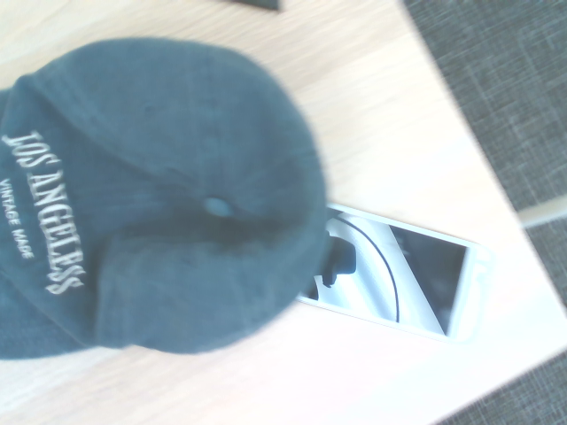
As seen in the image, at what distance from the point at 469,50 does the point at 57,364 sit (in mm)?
1011

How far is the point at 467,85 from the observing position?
1.100 meters

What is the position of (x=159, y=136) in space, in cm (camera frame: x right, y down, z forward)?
(-6.8, -3.9, 29.4)

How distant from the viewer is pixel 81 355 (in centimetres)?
34.2

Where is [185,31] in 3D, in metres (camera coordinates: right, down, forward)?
(-0.064, -0.115, 0.352)

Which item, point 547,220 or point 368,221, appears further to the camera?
point 547,220

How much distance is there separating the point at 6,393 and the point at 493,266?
32.3cm

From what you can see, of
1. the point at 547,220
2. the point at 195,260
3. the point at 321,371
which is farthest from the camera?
the point at 547,220

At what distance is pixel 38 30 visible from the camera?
346 millimetres

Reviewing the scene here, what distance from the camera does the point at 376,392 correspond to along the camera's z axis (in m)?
0.353

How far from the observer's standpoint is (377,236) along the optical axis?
0.351m

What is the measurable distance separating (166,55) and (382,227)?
17.0cm

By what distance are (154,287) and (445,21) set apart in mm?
991

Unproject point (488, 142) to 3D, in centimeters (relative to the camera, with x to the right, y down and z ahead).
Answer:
(41.5, -13.3, 110.3)

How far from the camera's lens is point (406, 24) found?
0.361m

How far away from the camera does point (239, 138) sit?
0.295m

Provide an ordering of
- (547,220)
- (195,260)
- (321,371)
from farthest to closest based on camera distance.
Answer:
(547,220)
(321,371)
(195,260)

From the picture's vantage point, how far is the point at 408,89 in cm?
36.0

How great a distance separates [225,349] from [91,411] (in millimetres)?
91

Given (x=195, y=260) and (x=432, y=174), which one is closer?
(x=195, y=260)

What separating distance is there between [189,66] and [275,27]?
0.089 m

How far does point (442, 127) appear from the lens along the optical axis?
0.360 metres
